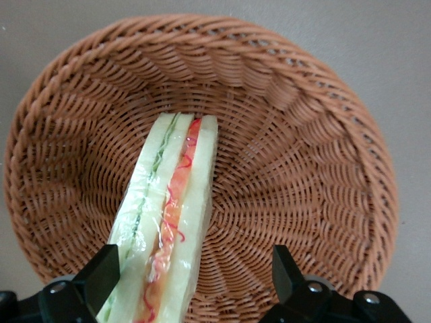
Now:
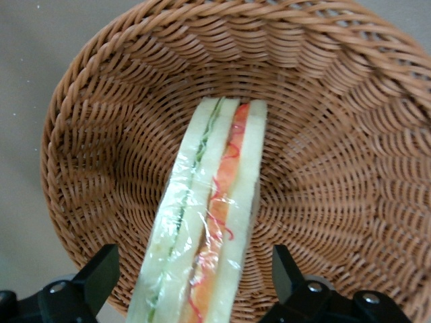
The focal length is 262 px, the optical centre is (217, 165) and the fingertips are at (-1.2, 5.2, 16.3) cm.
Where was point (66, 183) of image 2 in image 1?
[30, 195]
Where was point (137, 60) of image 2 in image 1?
[97, 79]
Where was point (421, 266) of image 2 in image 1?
[356, 260]
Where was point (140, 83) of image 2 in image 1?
[102, 100]
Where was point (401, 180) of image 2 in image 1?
[337, 184]
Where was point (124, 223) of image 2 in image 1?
[91, 234]
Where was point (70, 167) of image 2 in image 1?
[34, 180]
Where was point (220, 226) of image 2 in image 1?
[172, 229]
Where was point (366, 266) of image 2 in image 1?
[316, 264]
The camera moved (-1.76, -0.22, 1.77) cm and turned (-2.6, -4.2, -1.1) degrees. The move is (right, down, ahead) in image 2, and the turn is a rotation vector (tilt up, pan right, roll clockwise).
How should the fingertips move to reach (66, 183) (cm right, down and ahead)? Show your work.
Match in image 1: (30, 195)
Lens distortion: small
With the camera's turn undone = (30, 195) rotated by (2.6, 4.2, 1.1) degrees = (58, 179)
Disparity in x = 58 − 66 = -8 px, too small to triangulate
Estimated depth ≈ 20.6 cm
Right of the camera ≈ -12.0 cm
Down from the camera ≈ 1.5 cm
Offset = (right, down, depth) − fingertips = (-12.0, 1.5, 20.6) − (-1.2, 5.2, 16.3) = (-10.8, -3.7, 4.3) cm
Between the fingers? no
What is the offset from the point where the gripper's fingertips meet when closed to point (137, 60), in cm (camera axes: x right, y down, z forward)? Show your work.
Match in image 1: (97, 79)
Lens distortion: small
With the camera's turn undone = (97, 79) rotated by (2.6, 4.2, 1.1) degrees = (120, 66)
Disparity in x = 120 − 137 = -17 px
Pixels from centre = 120 − 217 = -97 px
Depth = (focal length × move right − pixels from centre × move ahead) / disparity = (262 × (-1.76) − (-97) × 1.77) / (-17) = (-461.12 − (-171.69)) / (-17) = -289.43 / (-17) = 17.0 cm
Right of the camera = (x − centre x) × depth / focal length = (137 − 217) × 17.0 / 262 = -5.2 cm
Down from the camera = (y − centre y) × depth / focal length = (60 − 165) × 17.0 / 262 = -6.8 cm
Offset = (right, down, depth) − fingertips = (-5.2, -6.8, 17.0) − (-1.2, 5.2, 16.3) = (-4.0, -12.0, 0.7) cm
Between the fingers? no
